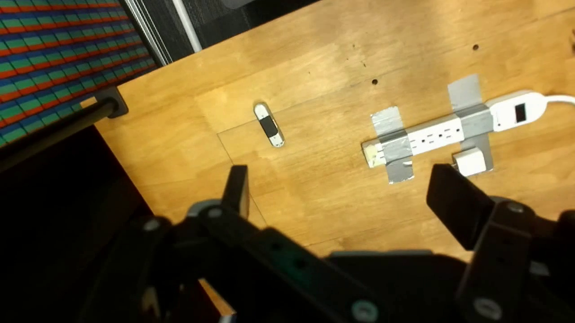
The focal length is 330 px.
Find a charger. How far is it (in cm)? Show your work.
Pixel: (471, 162)
Edges: (466, 150), (474, 174)
Apparent size = sqrt((474 - 466)^2 + (174 - 150)^2) = 25 px
Real size: about 4.8 cm
Distance from the camera = focal length * real size / apparent size = 330 * 4.8 / 25 = 63.4 cm
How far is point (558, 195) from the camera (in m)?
0.60
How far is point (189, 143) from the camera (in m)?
0.65
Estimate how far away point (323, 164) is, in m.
0.64
